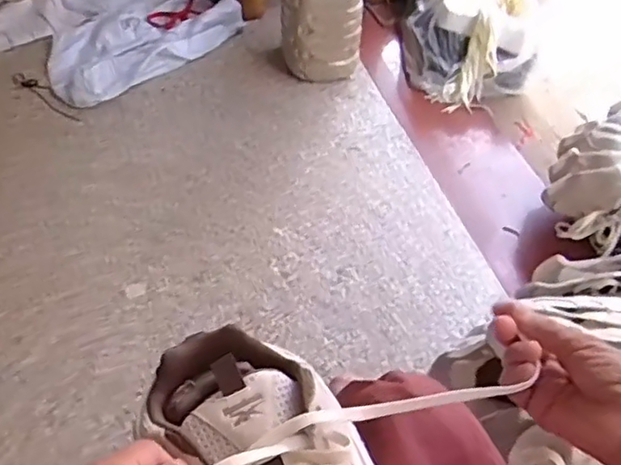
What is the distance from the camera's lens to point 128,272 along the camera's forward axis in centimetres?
105.6

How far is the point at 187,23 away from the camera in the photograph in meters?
1.574

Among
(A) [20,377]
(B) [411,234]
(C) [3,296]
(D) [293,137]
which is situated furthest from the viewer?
(D) [293,137]

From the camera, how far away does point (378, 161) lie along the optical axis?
129.6 cm

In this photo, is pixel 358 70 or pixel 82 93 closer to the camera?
pixel 82 93

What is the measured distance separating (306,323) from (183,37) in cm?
87.1

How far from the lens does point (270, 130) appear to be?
136.0cm

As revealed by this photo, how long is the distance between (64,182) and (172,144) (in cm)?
23.8

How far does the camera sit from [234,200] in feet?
3.927

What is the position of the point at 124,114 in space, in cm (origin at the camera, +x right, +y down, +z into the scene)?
(-42.0, -26.5, 135.3)

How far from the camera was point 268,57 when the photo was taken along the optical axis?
1601 millimetres

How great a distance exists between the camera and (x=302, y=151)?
4.304 ft

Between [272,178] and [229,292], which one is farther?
[272,178]

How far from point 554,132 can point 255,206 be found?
840mm

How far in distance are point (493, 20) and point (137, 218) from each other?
937 millimetres

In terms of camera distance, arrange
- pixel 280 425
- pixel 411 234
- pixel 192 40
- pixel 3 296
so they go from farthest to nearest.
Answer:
1. pixel 192 40
2. pixel 411 234
3. pixel 3 296
4. pixel 280 425

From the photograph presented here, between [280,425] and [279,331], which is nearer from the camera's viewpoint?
[280,425]

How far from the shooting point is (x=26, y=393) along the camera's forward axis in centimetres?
89.3

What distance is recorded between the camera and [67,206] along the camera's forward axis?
1.148 meters

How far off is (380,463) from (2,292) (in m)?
0.834

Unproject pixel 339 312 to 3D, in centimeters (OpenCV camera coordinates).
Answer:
(4.9, 13.8, 103.6)

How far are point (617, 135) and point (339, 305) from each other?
0.577 m

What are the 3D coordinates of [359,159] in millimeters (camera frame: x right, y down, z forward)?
(105, -157, 1303)
